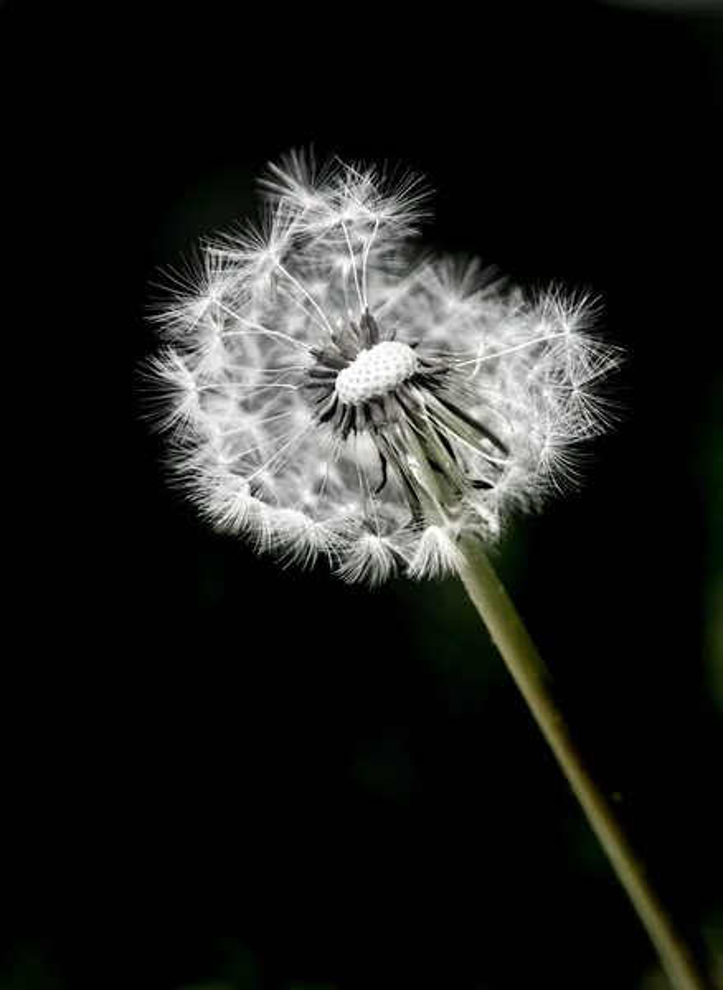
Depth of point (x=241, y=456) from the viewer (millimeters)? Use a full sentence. Point (x=241, y=456) sits 158 millimetres from the camera.
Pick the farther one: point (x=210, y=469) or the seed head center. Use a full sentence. Between point (x=210, y=469) and the seed head center, the one lying at greater depth is point (x=210, y=469).
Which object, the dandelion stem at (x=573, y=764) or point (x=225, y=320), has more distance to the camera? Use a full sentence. Of the dandelion stem at (x=573, y=764) and point (x=225, y=320), the more distant from the viewpoint is point (x=225, y=320).
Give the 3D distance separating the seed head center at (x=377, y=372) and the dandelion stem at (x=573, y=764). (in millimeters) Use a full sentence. The direct distance between the seed head center at (x=377, y=372) and the dandelion stem at (x=573, y=764) works out to 43 millimetres.
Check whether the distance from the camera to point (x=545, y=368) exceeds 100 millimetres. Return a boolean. True
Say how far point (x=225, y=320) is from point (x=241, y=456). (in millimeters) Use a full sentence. A straight line from point (x=225, y=320) to point (x=241, y=456) would be 16 millimetres long.
